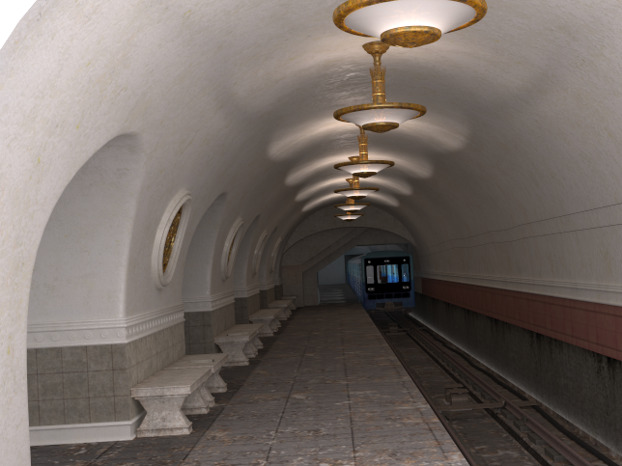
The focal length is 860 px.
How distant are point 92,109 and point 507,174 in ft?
28.7

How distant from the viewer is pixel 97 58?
5629 millimetres

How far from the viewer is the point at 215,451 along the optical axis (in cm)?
790

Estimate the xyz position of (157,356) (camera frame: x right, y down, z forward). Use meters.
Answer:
(-1.80, 1.46, 10.23)

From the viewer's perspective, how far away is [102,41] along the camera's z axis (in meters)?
5.53

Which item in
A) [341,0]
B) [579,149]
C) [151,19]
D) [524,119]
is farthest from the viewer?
[524,119]

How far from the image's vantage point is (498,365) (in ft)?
61.6

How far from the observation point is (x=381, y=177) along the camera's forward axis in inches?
895

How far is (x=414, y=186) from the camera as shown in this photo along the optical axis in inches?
867

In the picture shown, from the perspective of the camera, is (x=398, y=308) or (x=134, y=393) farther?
(x=398, y=308)

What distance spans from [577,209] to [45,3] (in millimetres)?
8236

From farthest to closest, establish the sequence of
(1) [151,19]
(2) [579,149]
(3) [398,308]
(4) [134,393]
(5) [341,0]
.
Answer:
1. (3) [398,308]
2. (2) [579,149]
3. (4) [134,393]
4. (5) [341,0]
5. (1) [151,19]

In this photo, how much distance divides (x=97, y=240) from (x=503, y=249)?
1005cm

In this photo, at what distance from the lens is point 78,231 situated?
8.66 m

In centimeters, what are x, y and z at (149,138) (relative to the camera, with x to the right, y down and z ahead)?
(-144, -85, 784)

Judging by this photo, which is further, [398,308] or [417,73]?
[398,308]

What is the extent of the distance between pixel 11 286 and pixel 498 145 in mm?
8447

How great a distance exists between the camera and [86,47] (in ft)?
17.6

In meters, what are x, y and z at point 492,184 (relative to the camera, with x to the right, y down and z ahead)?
(3.20, -0.86, 14.99)

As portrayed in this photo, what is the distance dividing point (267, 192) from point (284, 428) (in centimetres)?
950

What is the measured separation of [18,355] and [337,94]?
6.82m

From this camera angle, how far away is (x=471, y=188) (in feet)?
54.9

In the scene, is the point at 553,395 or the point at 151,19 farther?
the point at 553,395
